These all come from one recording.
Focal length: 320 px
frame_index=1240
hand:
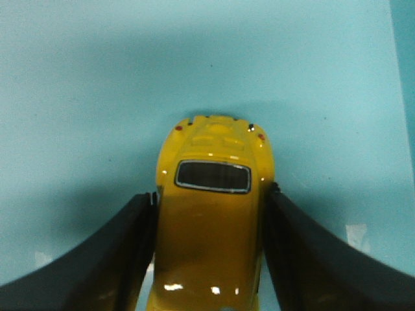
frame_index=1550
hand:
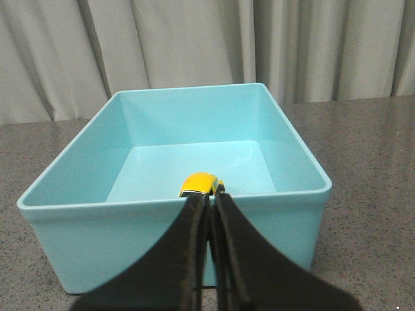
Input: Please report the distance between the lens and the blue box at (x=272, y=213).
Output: 9.5 inches
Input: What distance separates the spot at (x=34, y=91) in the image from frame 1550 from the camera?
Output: 27.0 inches
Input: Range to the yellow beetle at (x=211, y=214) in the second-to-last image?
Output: 4.3 inches
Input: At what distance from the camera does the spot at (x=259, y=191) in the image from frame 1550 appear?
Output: 16.1 inches
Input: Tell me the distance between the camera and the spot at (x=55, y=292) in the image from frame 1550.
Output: 11.5 inches
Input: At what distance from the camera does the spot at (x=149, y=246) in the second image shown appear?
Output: 10.2 inches
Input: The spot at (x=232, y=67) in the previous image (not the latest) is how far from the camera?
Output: 6.5 inches
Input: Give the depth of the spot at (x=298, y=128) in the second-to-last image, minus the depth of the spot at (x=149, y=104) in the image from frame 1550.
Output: -14.1 inches
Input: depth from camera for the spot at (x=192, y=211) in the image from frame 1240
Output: 4.3 inches
